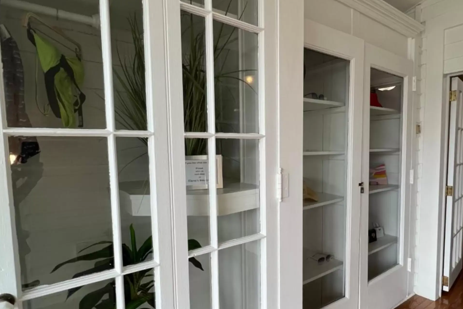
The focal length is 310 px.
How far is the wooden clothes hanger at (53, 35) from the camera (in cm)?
95.5
